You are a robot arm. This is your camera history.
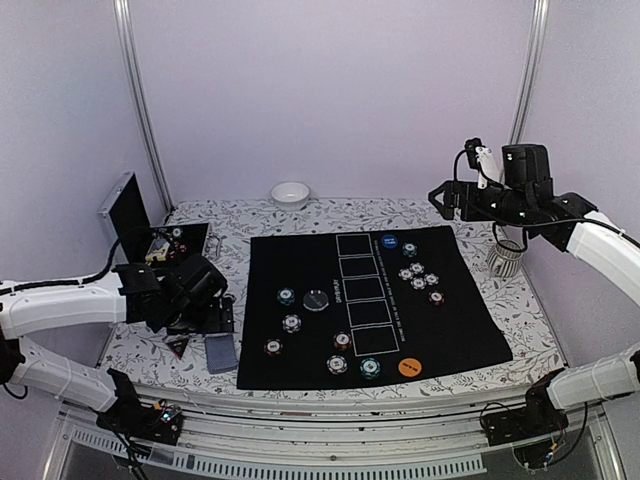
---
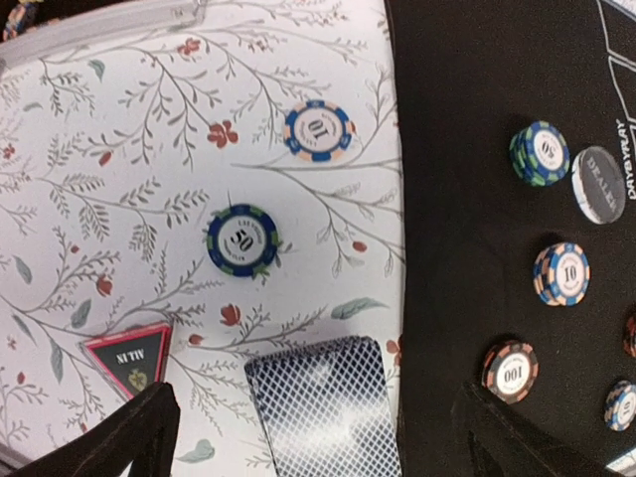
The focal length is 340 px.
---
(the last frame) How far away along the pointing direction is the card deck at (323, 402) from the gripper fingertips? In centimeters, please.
Roughly 3.9 cm.

